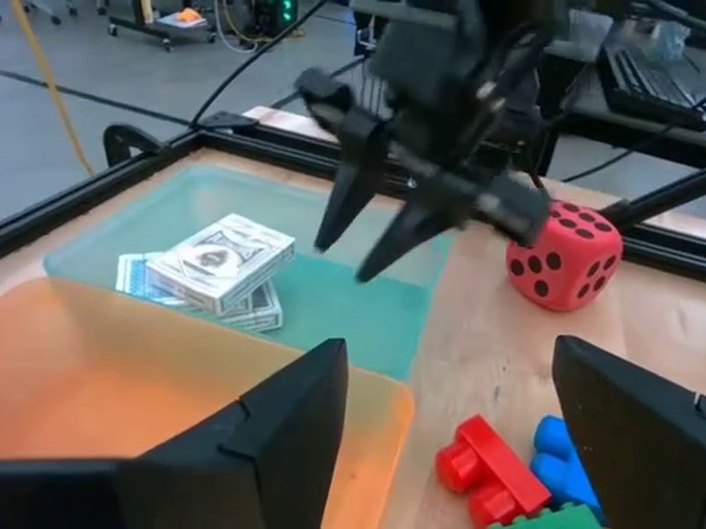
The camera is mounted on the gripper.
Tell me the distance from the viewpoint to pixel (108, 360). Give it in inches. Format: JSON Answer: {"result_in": 13.7}
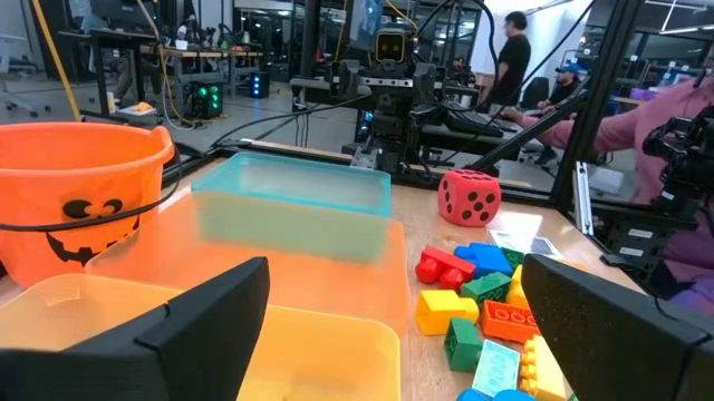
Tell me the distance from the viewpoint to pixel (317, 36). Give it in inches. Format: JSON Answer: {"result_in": 44.6}
